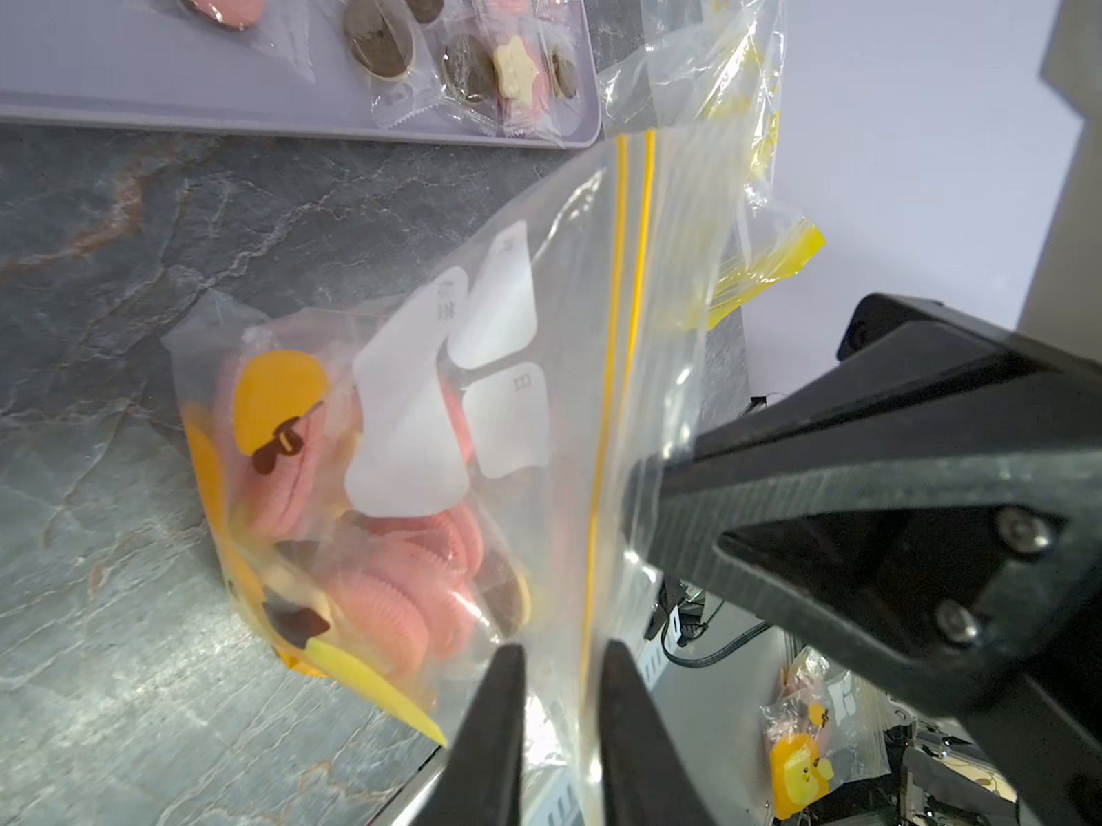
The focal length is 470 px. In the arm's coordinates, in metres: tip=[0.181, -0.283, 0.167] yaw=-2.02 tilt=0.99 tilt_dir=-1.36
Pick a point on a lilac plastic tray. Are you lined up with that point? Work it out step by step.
Lilac plastic tray: at (56, 61)
Where the gripper would land if lowered straight down: (268, 556)
Gap right in the image ≈ -0.067 m
Gap up in the image ≈ 0.153 m
Image right, in the arm's axes = (cos(yaw), sin(yaw)) = (cos(-2.02), sin(-2.02)) = (-0.434, -0.901)
Image up, in the arm's axes = (-sin(yaw), cos(yaw)) = (0.901, -0.434)
Move = gap right * image right + gap up * image up = -0.067 * (-0.434, -0.901) + 0.153 * (0.901, -0.434) = (0.167, -0.006) m
Goal = tip + move = (0.181, -0.283) + (0.167, -0.006) = (0.348, -0.289) m
Length of the move = sqrt(0.167^2 + (-0.006)^2) = 0.167 m
Lined up (within 0.02 m)? 0.167 >= 0.02, so no
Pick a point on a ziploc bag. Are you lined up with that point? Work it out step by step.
Ziploc bag: at (704, 73)
Where the gripper would land if lowered straight down: (268, 556)
Gap right in the image ≈ 0.232 m
Gap up in the image ≈ 0.285 m
Image right, in the arm's axes = (cos(yaw), sin(yaw)) = (cos(-2.02), sin(-2.02)) = (-0.434, -0.901)
Image up, in the arm's axes = (-sin(yaw), cos(yaw)) = (0.901, -0.434)
Move = gap right * image right + gap up * image up = 0.232 * (-0.434, -0.901) + 0.285 * (0.901, -0.434) = (0.156, -0.333) m
Goal = tip + move = (0.181, -0.283) + (0.156, -0.333) = (0.337, -0.616) m
Length of the move = sqrt(0.156^2 + (-0.333)^2) = 0.368 m
Lined up (within 0.02 m)? 0.368 >= 0.02, so no
